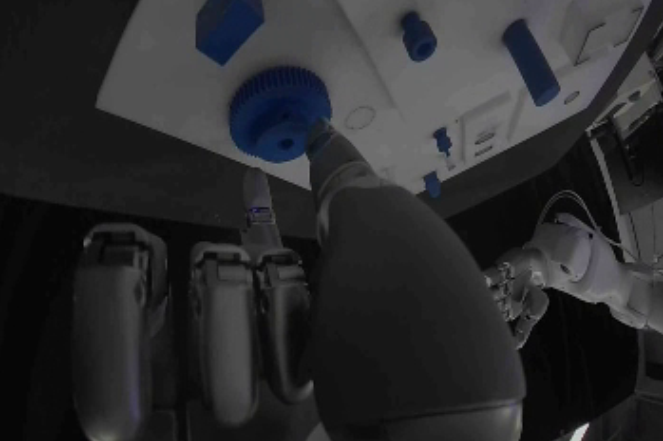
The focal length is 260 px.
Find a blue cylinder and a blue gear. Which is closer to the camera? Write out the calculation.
Blue cylinder: at (521, 44), depth: about 9.9 cm
Blue gear: at (270, 116), depth: about 13.0 cm
Compare the depths: 9.9 < 13.0
Closer: blue cylinder
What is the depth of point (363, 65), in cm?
13.5
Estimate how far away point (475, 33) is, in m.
0.107
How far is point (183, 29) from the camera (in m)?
0.087
